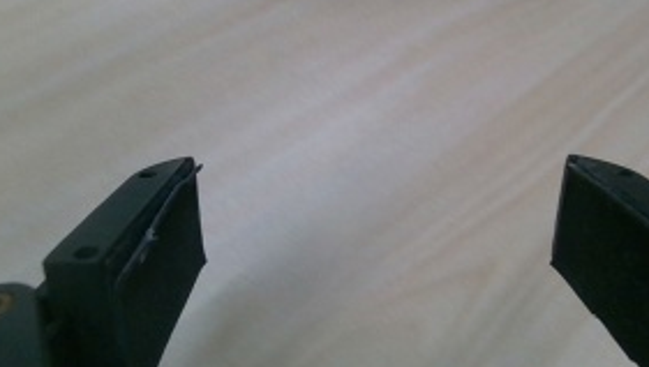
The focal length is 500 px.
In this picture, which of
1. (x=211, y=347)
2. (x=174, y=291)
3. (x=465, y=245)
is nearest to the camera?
(x=174, y=291)

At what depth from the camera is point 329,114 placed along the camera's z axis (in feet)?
0.560

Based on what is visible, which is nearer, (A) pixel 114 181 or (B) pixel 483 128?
(A) pixel 114 181

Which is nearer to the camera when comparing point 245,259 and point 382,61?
point 245,259

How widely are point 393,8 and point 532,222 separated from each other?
9.5 cm

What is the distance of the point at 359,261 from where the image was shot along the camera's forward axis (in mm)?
154

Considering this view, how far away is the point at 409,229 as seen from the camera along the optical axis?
0.526ft

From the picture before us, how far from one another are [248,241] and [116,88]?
0.217 feet

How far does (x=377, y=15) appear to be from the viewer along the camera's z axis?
0.619 ft

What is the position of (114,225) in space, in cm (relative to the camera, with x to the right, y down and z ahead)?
(-3.0, 0.6, 7.2)

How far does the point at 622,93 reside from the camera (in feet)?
0.638

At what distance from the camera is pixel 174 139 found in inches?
6.25

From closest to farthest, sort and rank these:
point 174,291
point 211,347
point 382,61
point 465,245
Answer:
point 174,291, point 211,347, point 465,245, point 382,61

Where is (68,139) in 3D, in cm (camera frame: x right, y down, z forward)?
(-7.8, -1.4, 15.3)

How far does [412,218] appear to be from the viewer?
0.162 meters

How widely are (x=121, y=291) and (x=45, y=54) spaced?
0.128 m

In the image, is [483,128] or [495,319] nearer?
[495,319]

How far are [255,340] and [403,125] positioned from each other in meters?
0.085

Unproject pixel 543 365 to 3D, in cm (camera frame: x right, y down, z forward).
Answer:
(6.6, 5.4, 15.2)

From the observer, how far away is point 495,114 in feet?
0.595

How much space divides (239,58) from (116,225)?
0.112 meters

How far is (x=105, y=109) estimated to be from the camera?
0.159 meters
